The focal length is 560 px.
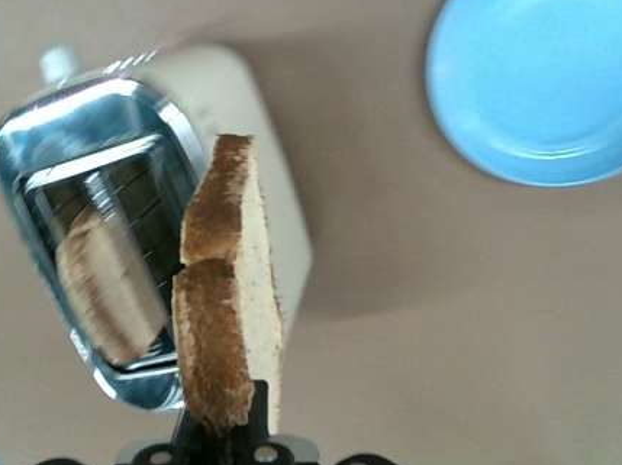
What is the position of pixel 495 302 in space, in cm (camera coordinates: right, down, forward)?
(17.3, 6.5, 55.1)

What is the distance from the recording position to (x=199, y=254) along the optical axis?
5.87 inches

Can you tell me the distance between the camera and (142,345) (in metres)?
0.374

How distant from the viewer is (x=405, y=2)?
45.0 centimetres

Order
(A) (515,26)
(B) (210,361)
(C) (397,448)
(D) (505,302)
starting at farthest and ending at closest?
(C) (397,448)
(D) (505,302)
(A) (515,26)
(B) (210,361)

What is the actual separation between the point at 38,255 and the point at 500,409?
0.472 meters

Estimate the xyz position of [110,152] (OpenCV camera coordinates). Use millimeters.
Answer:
(-125, -50, 340)

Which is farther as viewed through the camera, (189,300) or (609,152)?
(609,152)

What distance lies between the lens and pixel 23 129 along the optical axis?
342 millimetres

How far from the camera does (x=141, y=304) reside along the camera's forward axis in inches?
15.06

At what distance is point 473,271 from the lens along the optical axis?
54.1 cm

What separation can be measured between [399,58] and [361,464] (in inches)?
16.06

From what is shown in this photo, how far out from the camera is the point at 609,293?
1.742ft

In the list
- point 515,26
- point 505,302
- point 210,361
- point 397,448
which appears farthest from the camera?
point 397,448

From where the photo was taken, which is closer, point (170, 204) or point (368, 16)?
point (170, 204)

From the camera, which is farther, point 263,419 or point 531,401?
point 531,401

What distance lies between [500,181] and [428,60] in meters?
0.125

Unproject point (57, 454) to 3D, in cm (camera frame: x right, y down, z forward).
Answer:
(-33.7, 29.4, 73.3)

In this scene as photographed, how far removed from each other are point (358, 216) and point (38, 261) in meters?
0.282

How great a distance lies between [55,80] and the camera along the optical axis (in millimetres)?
377

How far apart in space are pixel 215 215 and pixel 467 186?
388 millimetres

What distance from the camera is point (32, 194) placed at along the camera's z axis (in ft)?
1.187

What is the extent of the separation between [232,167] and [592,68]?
38.1 centimetres
